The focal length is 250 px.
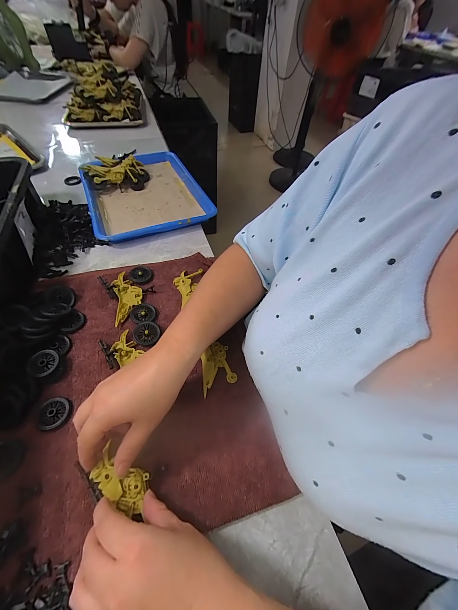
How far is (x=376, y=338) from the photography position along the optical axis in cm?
17.9

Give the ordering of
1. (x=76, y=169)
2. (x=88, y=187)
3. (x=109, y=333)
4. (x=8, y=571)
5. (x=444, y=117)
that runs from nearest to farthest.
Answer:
1. (x=444, y=117)
2. (x=8, y=571)
3. (x=109, y=333)
4. (x=88, y=187)
5. (x=76, y=169)

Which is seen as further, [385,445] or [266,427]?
[266,427]

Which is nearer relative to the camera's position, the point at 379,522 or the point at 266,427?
the point at 379,522

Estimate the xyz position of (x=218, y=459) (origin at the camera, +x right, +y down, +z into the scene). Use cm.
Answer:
(-1.2, 17.3, 27.6)

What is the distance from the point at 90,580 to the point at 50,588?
79 millimetres

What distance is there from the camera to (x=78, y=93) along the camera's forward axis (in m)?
0.853

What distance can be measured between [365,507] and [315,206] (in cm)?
25.4

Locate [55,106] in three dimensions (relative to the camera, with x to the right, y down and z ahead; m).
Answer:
(-0.657, -0.753, 0.936)

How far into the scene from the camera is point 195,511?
0.809ft

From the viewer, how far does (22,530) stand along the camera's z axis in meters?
0.234

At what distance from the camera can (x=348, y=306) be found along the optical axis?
195 mm

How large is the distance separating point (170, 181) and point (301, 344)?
59.8 centimetres

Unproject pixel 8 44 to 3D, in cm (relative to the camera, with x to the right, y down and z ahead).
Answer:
(-111.7, -131.9, 124.8)

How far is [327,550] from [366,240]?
0.293 metres

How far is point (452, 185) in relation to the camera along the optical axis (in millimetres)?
156

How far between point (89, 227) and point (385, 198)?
50.7cm

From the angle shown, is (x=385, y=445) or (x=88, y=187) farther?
(x=88, y=187)

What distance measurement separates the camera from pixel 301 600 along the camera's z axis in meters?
0.219

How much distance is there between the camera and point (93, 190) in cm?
58.1

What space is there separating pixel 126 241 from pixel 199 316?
31.8 cm

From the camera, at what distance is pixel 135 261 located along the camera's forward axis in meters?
0.467

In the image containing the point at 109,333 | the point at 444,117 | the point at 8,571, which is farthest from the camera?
the point at 109,333
